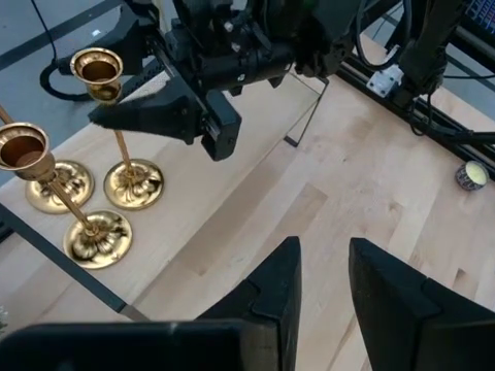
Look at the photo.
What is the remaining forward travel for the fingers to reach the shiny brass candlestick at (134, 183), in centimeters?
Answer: 26.7 centimetres
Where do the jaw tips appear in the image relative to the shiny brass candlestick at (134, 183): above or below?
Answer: below
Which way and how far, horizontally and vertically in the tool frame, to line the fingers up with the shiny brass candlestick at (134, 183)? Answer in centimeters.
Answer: left by 19.3 centimetres, down by 7.1 centimetres
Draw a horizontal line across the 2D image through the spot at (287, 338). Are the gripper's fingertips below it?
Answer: no
